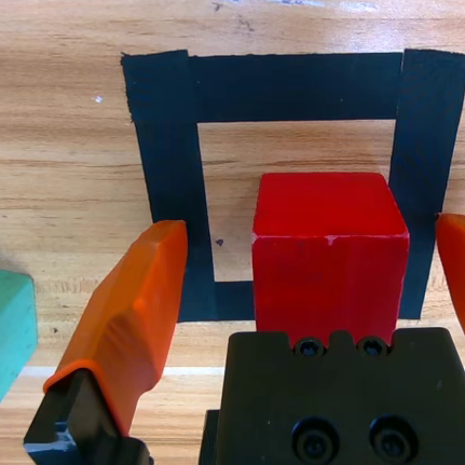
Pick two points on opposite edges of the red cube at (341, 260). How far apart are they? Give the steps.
Physical size: about 3.9 cm
Opposite edges: (252, 260), (407, 260)
Size in pixels = 407 - 252 = 155 px
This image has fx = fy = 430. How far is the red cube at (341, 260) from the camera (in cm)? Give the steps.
Distance from the camera = focal length * physical size / size in pixels = 430 * 3.9 / 155 = 10.8 cm
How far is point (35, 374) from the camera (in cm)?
18.9
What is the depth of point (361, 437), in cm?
6.3
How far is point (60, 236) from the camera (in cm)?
15.4
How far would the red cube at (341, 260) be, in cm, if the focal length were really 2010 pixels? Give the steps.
Distance from the camera = focal length * physical size / size in pixels = 2010 * 3.9 / 155 = 50.6 cm
